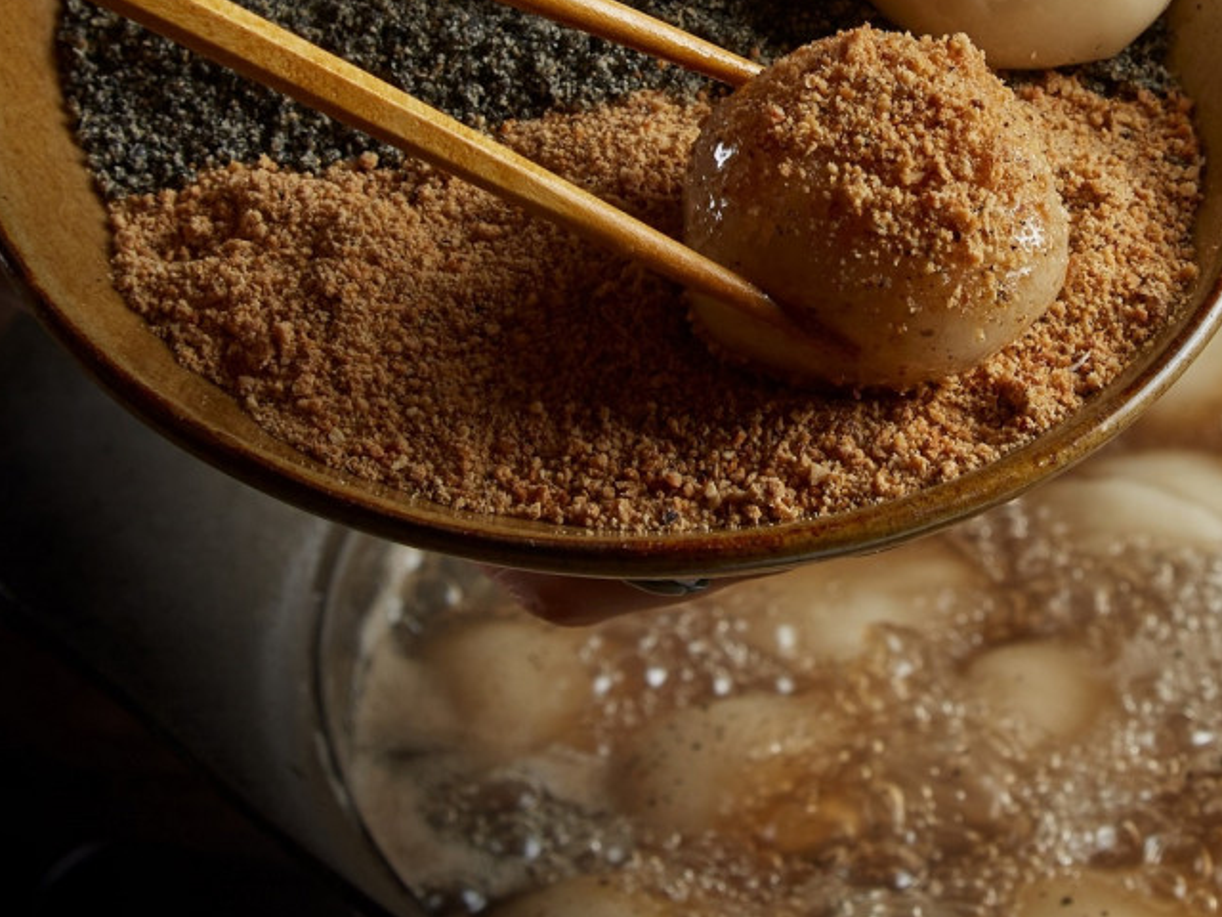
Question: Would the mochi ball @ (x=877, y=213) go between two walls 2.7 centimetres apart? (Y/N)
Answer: N

